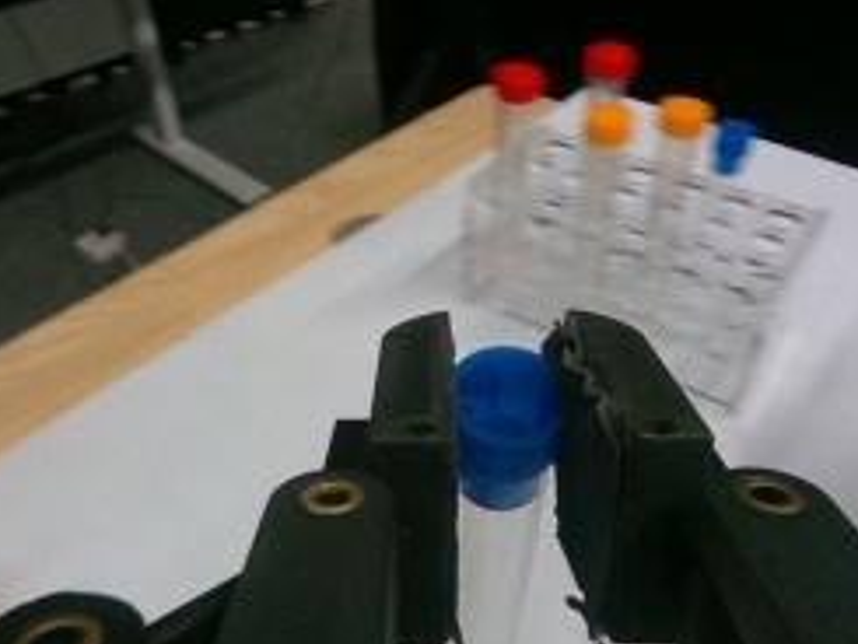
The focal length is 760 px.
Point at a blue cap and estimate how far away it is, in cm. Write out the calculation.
Position in the image: (502, 383)
Endpoints: (507, 348), (507, 509)
Apparent size = 509 − 348 = 161 px
True size ≈ 2.2 cm
Depth = focal length × true size / apparent size = 760 × 2.2 / 161 = 10.4 cm
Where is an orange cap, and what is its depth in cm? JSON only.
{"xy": [684, 117], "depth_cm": 32.4}
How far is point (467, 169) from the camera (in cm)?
53.1
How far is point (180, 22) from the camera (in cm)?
218.1
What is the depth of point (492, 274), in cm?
40.4
